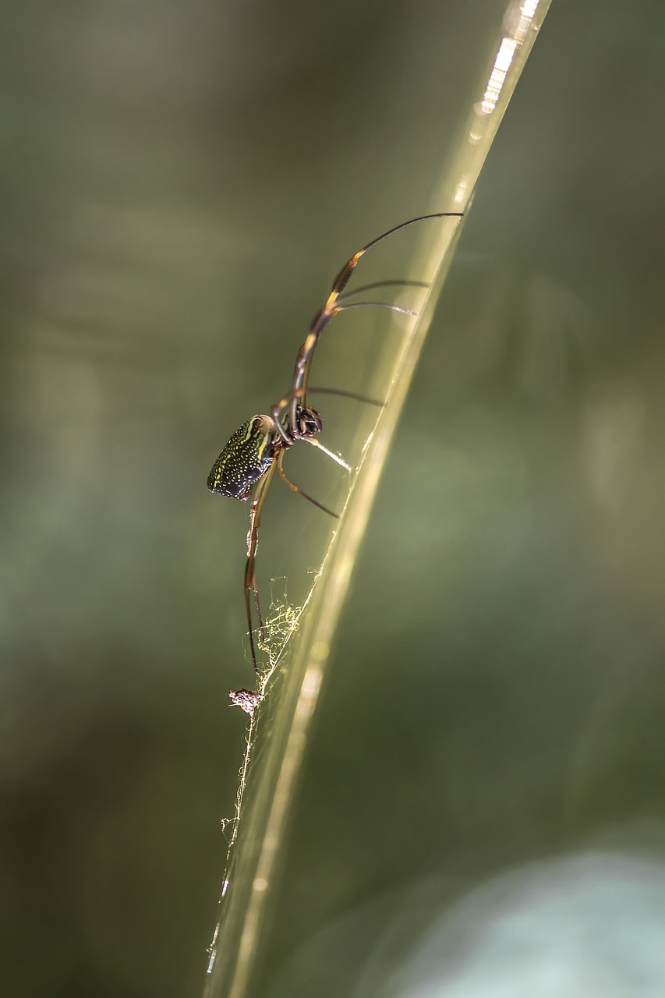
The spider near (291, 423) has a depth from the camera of 0.121m.
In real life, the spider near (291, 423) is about 0.085m long.
